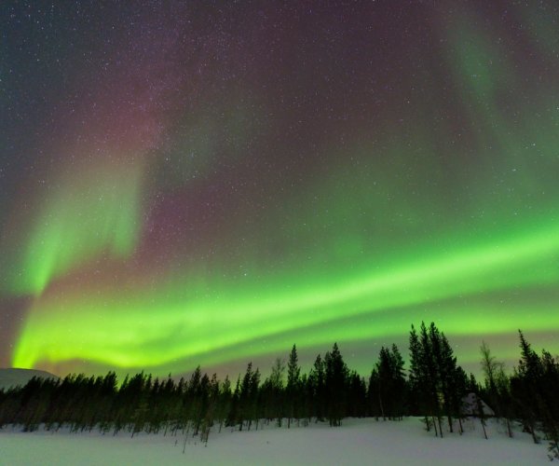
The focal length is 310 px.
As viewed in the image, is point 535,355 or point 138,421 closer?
point 535,355

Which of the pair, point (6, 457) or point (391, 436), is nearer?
point (6, 457)

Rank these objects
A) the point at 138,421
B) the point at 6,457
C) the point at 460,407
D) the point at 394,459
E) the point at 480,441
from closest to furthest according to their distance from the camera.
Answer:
1. the point at 6,457
2. the point at 394,459
3. the point at 480,441
4. the point at 460,407
5. the point at 138,421

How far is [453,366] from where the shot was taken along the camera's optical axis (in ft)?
212

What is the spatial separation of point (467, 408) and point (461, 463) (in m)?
40.3

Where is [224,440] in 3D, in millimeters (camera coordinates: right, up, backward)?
(-9835, -36778, -54750)

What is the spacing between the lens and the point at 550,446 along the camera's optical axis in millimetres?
36938

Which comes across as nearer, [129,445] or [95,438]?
[129,445]

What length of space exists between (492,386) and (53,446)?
69322 mm

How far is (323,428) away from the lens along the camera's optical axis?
219 feet

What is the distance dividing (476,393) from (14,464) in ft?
239

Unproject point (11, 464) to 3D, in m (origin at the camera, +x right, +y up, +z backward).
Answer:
(-19.98, -17.27, -23.02)

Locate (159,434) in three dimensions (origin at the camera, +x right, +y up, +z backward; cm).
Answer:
(-2813, -4739, -7250)

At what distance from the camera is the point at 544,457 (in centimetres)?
3384

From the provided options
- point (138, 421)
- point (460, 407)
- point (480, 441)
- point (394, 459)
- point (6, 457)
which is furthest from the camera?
point (138, 421)

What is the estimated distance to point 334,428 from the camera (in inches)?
2537

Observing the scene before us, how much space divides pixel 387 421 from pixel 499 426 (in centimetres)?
2111

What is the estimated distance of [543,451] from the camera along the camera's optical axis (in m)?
36.8

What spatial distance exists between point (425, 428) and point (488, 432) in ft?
34.1

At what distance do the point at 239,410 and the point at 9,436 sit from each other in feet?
148

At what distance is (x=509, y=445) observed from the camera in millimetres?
40531

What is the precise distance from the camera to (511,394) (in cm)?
5719

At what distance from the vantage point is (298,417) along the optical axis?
7869 centimetres
